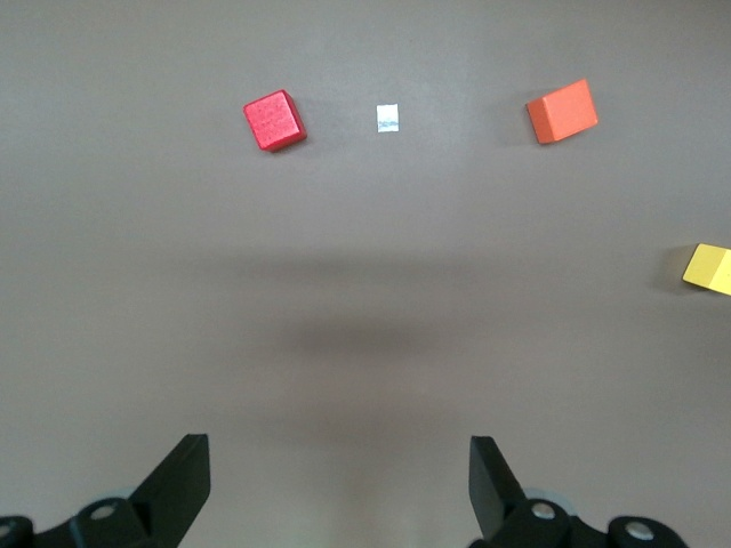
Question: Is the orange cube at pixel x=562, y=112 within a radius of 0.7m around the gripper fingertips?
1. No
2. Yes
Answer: 2.

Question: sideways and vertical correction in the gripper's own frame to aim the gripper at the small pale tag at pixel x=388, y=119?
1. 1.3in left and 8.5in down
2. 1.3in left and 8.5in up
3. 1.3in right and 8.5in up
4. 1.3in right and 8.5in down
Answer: 3.

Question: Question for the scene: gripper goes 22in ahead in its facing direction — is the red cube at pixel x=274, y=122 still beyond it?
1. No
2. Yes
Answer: 1.

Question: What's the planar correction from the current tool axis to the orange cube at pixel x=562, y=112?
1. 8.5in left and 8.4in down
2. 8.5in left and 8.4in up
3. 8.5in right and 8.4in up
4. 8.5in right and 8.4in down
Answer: 3.

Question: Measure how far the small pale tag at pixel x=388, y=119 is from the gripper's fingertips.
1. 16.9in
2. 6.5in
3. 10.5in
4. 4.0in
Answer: 1.

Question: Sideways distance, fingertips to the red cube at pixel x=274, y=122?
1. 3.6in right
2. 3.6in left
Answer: 2.

